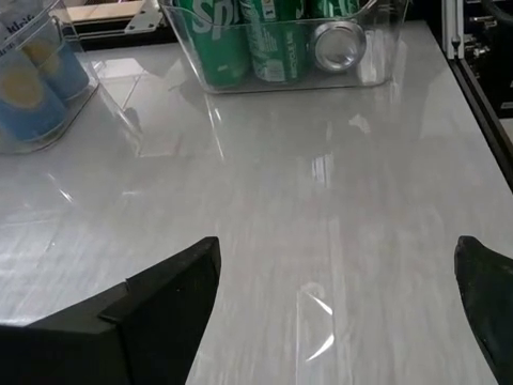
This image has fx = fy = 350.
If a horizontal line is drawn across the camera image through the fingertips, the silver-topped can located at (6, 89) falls above it.
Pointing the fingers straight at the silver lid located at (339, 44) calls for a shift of 22 millimetres right and 81 millimetres up.
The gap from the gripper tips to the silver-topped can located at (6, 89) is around 400 millimetres.
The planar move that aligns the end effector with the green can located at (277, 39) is 41 millimetres left and 85 millimetres up.
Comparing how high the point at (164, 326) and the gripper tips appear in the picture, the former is lower.
